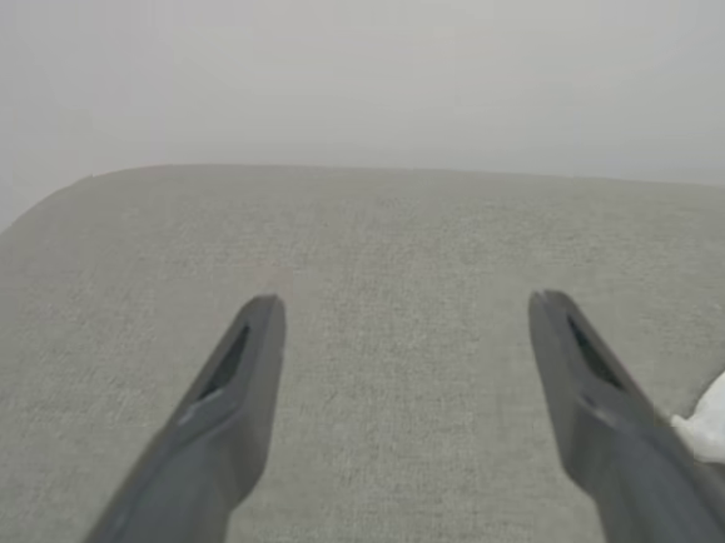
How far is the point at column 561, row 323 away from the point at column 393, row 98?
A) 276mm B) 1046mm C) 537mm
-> C
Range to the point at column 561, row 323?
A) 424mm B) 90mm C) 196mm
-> B
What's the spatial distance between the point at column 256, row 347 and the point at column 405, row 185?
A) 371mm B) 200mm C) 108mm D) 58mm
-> A
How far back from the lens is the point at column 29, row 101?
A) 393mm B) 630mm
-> B
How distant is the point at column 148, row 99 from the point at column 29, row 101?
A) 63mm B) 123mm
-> B
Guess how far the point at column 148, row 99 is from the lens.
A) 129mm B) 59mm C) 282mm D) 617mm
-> D
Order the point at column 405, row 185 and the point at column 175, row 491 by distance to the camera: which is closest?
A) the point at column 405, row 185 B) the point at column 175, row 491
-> B
